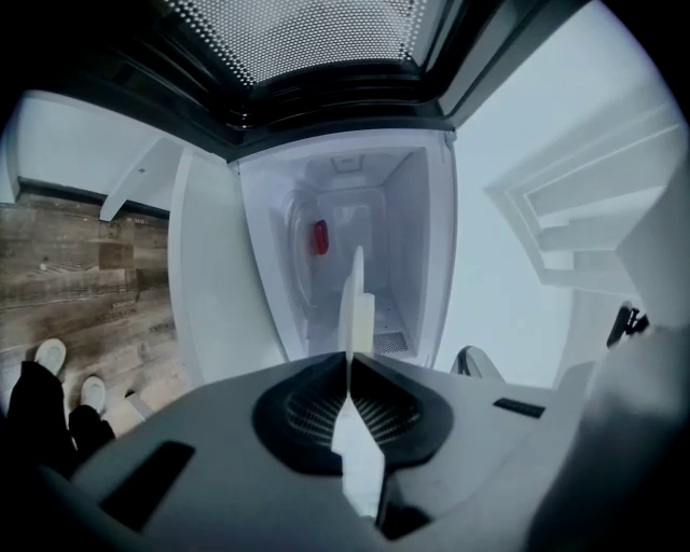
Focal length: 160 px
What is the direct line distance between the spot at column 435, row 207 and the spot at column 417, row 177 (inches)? About 1.7 inches apart.
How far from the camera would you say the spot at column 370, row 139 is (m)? Roughly 0.127 metres from the viewpoint.
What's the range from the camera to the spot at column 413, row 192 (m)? Roughly 0.181 metres.
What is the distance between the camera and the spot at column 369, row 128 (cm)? About 11.8 centimetres from the camera.
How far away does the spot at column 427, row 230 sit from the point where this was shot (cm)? Close to 16.2 centimetres.
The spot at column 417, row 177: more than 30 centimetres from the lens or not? no
